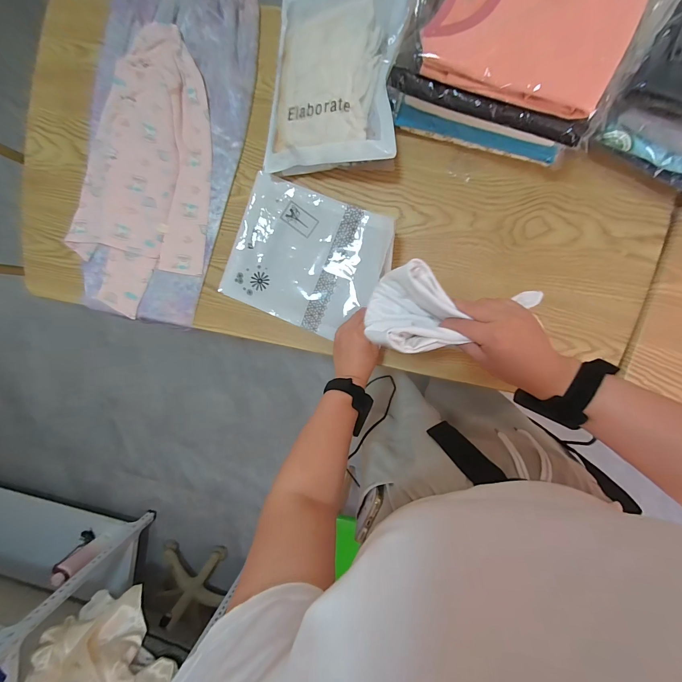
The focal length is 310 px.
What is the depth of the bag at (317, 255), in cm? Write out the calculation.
Endpoints: (243, 217), (390, 269)
Real span: about 28.3 cm
Apparent span = sqrt((390 - 243)^2 + (269 - 217)^2) = 156 px
Depth = focal length * real span / apparent span = 310 * 28.3 / 156 = 56.2 cm
